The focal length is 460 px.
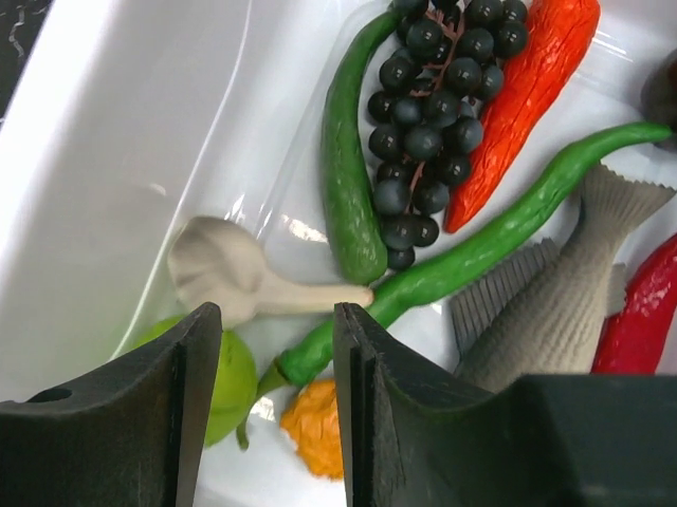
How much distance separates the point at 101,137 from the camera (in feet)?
0.442

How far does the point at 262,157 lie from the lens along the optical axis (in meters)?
0.258

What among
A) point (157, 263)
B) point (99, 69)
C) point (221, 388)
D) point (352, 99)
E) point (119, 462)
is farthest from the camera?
point (352, 99)

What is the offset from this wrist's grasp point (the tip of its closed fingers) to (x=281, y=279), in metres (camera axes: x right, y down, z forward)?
(-0.011, -0.005, 0.101)

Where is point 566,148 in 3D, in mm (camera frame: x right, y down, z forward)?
(120, -56, 252)

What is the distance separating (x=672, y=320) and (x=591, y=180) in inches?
3.50

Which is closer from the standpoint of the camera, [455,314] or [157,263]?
[157,263]

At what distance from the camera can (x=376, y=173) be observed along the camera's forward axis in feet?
0.845

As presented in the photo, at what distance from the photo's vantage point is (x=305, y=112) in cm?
26.0

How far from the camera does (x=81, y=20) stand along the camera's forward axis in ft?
0.387

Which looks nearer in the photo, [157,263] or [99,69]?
[99,69]

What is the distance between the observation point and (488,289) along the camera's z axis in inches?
10.17

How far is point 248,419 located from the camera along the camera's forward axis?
0.258 m

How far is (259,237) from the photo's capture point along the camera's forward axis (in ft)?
0.846

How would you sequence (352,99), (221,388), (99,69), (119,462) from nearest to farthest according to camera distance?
(119,462) → (99,69) → (221,388) → (352,99)

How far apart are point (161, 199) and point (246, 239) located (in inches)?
2.23

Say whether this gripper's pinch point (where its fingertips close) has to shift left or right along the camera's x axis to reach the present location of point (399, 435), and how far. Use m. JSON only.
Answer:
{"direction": "right", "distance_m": 0.030}

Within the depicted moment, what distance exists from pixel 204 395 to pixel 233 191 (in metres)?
0.151

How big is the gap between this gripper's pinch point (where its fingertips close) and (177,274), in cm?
8.6

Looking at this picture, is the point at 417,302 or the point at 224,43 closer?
the point at 224,43

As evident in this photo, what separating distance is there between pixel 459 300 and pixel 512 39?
13.6 cm

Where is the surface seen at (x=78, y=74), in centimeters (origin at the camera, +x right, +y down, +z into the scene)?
(-7.0, -4.9, 11.8)

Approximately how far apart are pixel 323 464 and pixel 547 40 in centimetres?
24.7

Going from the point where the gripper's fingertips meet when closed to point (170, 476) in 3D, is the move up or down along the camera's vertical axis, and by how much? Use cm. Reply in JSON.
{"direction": "down", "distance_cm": 2.8}

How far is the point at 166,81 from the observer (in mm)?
162

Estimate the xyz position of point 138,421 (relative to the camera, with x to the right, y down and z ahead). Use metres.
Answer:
(-0.033, 0.028, 0.072)

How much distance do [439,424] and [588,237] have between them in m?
0.233
